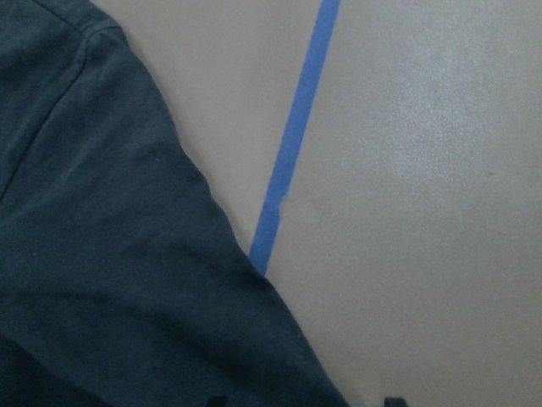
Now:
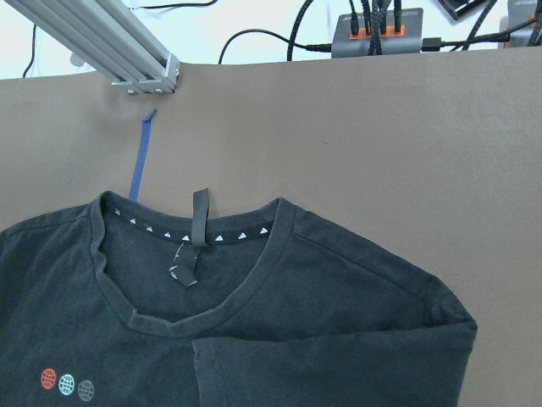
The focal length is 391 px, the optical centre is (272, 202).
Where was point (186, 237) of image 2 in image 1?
out of view
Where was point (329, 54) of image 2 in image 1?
out of view
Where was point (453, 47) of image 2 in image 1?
out of view
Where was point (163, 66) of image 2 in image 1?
out of view
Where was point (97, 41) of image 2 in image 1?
out of view
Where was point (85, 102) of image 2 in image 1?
out of view
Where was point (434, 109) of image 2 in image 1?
out of view
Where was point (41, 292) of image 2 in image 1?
out of view
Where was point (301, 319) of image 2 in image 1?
out of view
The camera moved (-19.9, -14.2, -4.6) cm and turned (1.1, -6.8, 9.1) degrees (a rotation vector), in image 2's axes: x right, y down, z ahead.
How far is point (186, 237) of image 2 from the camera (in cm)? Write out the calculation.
In image 1: out of view, so can't triangulate
Depth by eye ≈ 35.2 cm
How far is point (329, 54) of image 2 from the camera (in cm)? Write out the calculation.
In image 1: out of view, so can't triangulate
Depth by eye ≈ 44.1 cm
